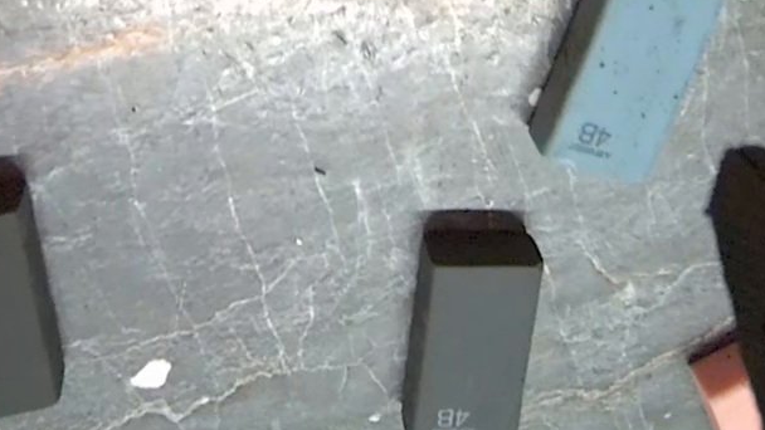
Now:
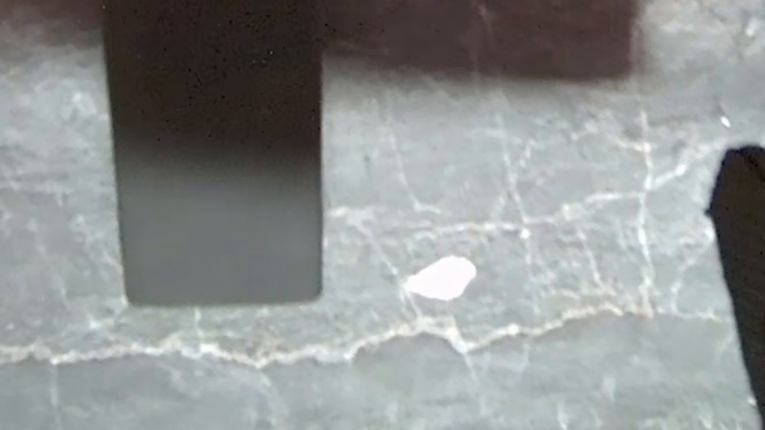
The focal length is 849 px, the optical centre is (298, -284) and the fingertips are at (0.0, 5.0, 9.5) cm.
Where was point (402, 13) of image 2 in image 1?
[88, 213]
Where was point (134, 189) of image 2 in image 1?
out of view
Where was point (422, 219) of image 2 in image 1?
[129, 338]
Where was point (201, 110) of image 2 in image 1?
out of view
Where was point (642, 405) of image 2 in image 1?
out of view
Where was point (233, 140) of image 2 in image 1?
out of view
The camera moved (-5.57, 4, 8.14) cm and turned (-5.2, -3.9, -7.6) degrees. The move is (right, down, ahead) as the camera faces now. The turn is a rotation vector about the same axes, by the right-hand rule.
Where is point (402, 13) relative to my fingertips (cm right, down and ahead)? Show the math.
Match in image 1: (88, 213)
Lens distortion: small
Without the rotation = (88, 213) rotated by (5.2, 3.9, 7.6) degrees = (102, 82)
Disparity in x = 102 - 402 = -300 px
Pixels from centre = 102 - 298 = -196 px
Depth = (focal length * move right - pixels from centre * move ahead) / disparity = (849 * (-5.57) - (-196) * 8.14) / (-300) = (-4728.93 - (-1595.44)) / (-300) = -3133.49 / (-300) = 10.4 cm
Right of the camera ≈ 1.3 cm
Down from the camera ≈ 3.4 cm
From the fingertips = (right, down, depth) - fingertips = (1.3, 3.4, 10.4) - (0.0, 5.0, 9.5) = (1.3, -1.6, 0.9) cm
Between the fingers? no
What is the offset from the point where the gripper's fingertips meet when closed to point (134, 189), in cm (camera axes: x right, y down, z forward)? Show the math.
Match in image 1: out of view, so can't triangulate
Estimated depth ≈ 10.1 cm
Right of the camera ≈ -2.0 cm
Down from the camera ≈ 5.3 cm
From the fingertips = (right, down, depth) - fingertips = (-2.0, 5.3, 10.1) - (0.0, 5.0, 9.5) = (-2.0, 0.3, 0.6) cm
Between the fingers? yes
